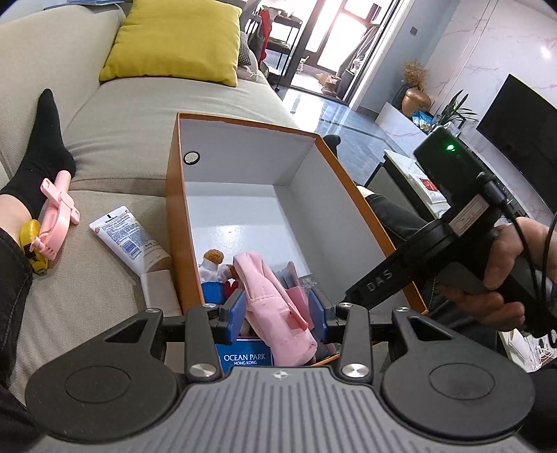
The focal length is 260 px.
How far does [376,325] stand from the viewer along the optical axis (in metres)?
0.086

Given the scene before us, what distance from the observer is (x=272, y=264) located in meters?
0.311

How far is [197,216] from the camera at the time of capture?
12.15 inches

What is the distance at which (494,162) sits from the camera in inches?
60.30

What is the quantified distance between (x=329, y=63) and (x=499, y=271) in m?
3.784

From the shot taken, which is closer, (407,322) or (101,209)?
(407,322)

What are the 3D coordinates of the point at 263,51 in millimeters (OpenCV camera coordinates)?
(-116, -1206, 1448)

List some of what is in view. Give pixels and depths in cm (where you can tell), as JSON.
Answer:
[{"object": "box", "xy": [173, 194]}, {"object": "beige woven sofa", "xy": [115, 132], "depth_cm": 37.9}, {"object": "soft pink pouch", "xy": [274, 303], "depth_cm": 22.6}]

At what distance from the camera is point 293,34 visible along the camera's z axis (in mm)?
1887

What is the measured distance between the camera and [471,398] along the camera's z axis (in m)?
0.039

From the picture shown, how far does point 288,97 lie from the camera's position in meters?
2.297

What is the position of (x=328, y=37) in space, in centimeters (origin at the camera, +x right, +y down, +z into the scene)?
(65.0, -259.1, 273.8)

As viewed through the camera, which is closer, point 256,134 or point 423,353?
point 423,353

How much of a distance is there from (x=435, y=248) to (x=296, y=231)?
233 millimetres

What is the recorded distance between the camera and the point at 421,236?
15.6 centimetres

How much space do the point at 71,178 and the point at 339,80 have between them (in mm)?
3151

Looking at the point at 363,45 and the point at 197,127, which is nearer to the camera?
the point at 197,127

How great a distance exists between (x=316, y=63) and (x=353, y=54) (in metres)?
0.533
